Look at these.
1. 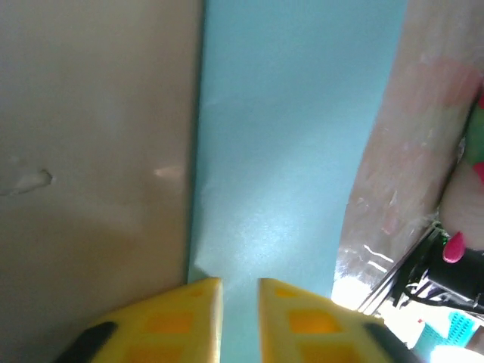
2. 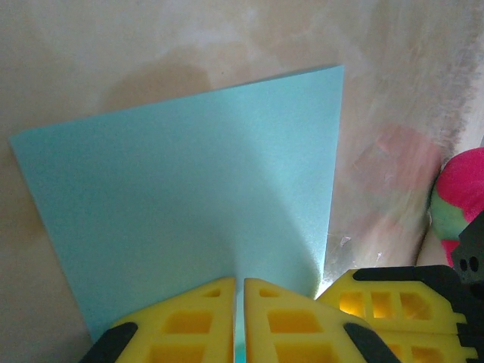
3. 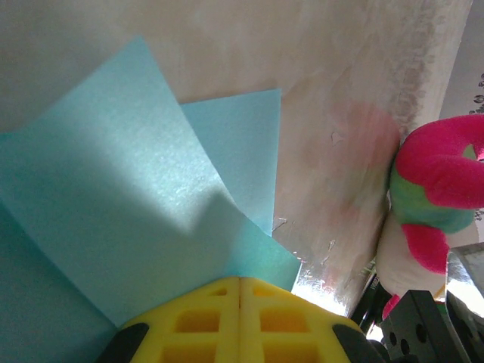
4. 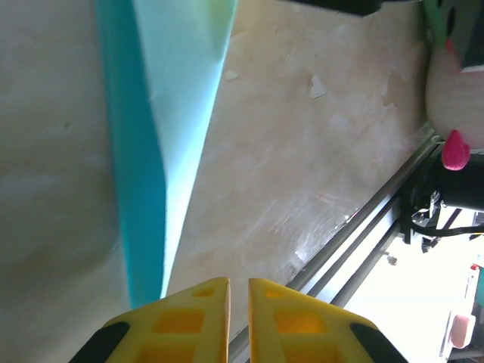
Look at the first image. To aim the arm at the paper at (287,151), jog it 16 mm right and 38 mm up.
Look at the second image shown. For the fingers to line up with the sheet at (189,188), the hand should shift 12 mm left.
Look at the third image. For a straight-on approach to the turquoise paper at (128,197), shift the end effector 21 mm left and 45 mm up.
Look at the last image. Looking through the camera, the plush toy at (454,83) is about 241 mm away.
